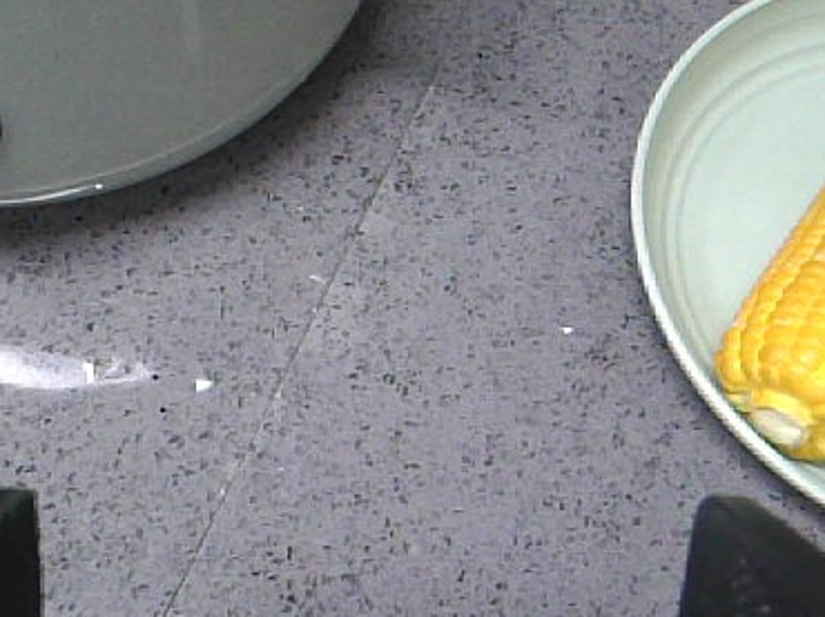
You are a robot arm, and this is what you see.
Tell me how to nudge the arm so it's aiming right at the pot at [56, 32]. In mm, please. -> 75 left / 37 up
How much further along its pointing direction must the tool tip go to reach the level of the pot at [56, 32], in mm? -> 164
